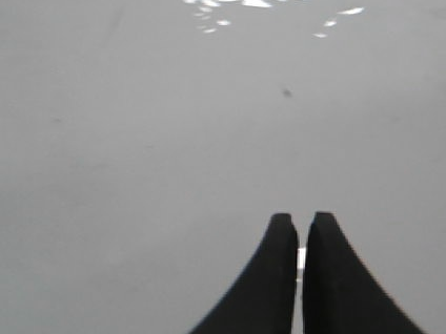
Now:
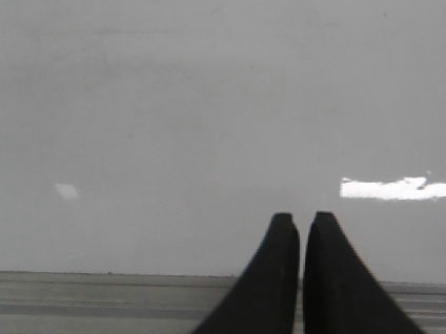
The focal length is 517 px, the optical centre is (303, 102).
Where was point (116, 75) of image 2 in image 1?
out of view
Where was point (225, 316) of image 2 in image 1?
on the gripper
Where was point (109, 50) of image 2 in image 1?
out of view
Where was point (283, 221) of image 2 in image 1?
on the gripper
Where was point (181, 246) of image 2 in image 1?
out of view
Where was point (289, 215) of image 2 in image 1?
on the gripper
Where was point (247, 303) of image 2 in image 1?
on the gripper
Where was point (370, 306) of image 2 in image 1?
on the gripper
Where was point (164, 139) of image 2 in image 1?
out of view
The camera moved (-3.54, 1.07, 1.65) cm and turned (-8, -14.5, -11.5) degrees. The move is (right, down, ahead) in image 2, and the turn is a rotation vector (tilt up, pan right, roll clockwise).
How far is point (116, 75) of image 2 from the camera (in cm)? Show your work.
In image 1: out of view, so can't triangulate
Estimated depth ≈ 17.3 cm
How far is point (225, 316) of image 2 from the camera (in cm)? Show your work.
In image 1: it moves with the camera, so can't triangulate
Estimated depth ≈ 7.4 cm
